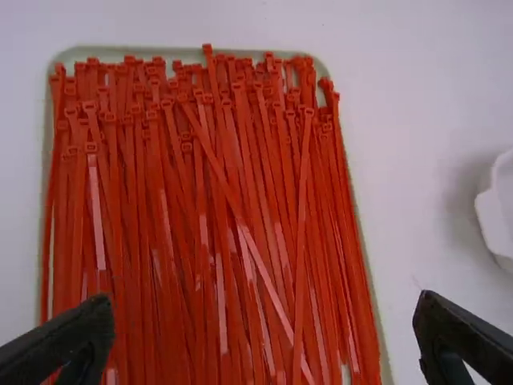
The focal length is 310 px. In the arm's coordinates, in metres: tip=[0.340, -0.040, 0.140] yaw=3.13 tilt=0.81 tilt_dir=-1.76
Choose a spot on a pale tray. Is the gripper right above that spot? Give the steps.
Pale tray: at (60, 58)
Where the gripper would land: (228, 306)
Gap right in the image ≈ -0.155 m
Gap up in the image ≈ 0.206 m
Image right, in the arm's axes = (cos(yaw), sin(yaw)) = (cos(3.13), sin(3.13)) = (-1.000, 0.012)
Image up, in the arm's axes = (-sin(yaw), cos(yaw)) = (-0.012, -1.000)
Move = gap right * image right + gap up * image up = -0.155 * (-1.000, 0.012) + 0.206 * (-0.012, -1.000) = (0.153, -0.208) m
Goal = tip + move = (0.340, -0.040) + (0.153, -0.208) = (0.493, -0.248) m
Length of the move = sqrt(0.153^2 + (-0.208)^2) = 0.258 m
Lined up (within 0.02 m)? 0.258 >= 0.02, so no
